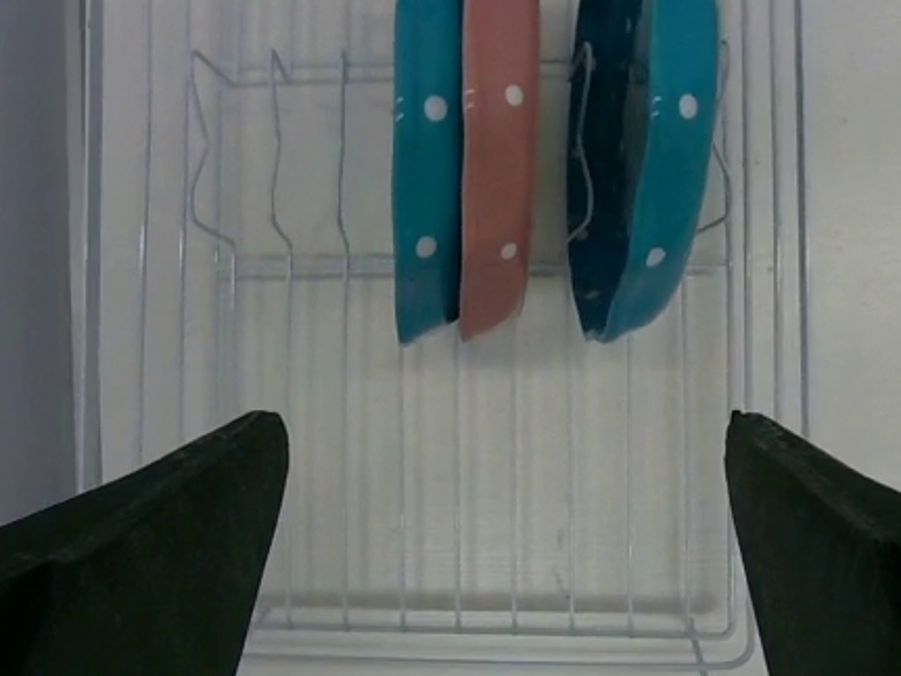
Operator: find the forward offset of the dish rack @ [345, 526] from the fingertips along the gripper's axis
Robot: 120 mm
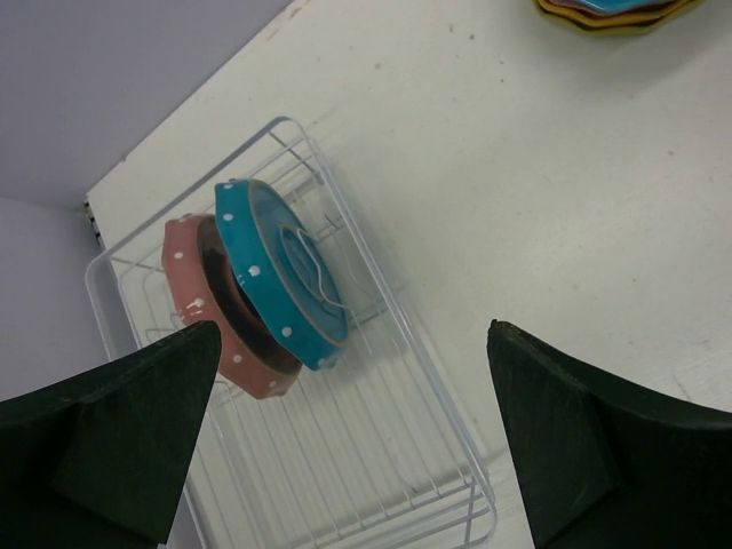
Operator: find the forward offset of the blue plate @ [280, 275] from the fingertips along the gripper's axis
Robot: 128 mm
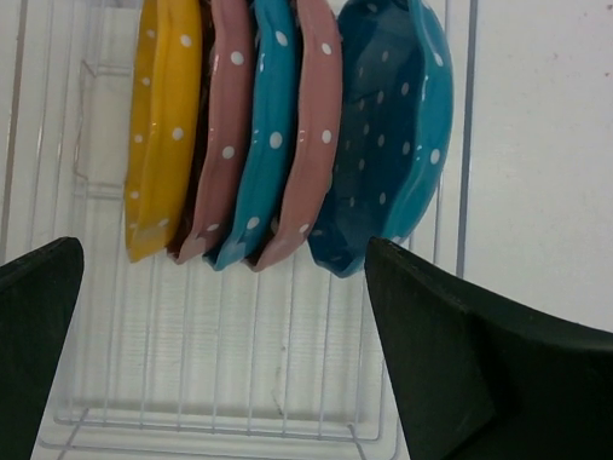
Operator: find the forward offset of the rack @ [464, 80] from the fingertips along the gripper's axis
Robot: 266 mm
